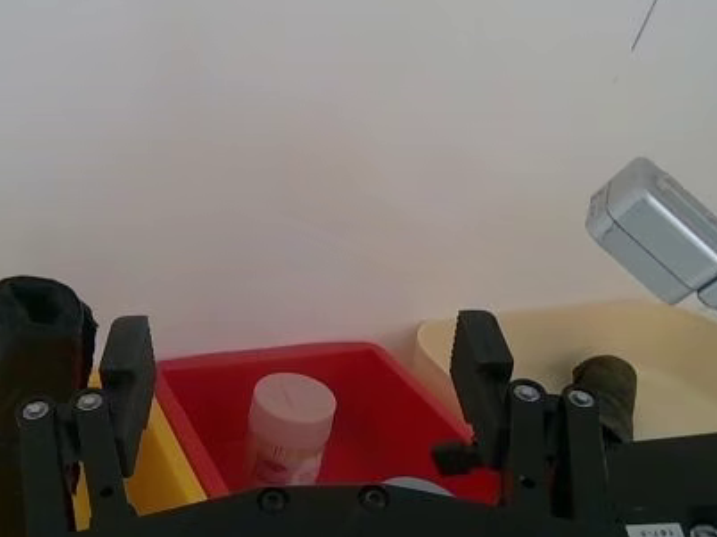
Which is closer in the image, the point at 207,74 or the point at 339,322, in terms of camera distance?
the point at 207,74

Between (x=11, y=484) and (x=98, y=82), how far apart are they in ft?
0.648

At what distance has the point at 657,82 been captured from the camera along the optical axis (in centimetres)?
60.5

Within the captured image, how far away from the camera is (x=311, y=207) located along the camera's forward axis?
1.485 feet

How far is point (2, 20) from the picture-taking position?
30.5cm

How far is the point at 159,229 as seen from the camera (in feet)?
1.287

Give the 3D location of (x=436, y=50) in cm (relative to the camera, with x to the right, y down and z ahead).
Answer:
(4.9, -14.2, 46.7)

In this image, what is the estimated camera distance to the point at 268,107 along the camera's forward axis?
1.332 feet

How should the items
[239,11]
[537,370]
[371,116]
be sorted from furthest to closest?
1. [537,370]
2. [371,116]
3. [239,11]

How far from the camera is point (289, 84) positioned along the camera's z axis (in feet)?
1.345

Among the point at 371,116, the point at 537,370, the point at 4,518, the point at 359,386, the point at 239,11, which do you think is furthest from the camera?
the point at 537,370

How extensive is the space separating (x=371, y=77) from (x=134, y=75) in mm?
155

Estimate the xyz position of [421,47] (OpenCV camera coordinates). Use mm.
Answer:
(40, -142, 459)

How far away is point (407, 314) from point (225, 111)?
0.230m

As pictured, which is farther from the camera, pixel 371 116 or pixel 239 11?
pixel 371 116

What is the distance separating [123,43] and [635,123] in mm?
441

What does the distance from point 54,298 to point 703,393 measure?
2.155 ft

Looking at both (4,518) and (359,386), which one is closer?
(4,518)

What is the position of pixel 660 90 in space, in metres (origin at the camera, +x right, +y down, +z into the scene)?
(0.249, -0.148, 0.611)

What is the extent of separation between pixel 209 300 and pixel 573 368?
402mm

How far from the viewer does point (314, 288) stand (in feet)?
1.580

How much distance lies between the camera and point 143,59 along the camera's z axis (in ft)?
1.152

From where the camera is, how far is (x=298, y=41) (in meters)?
0.404
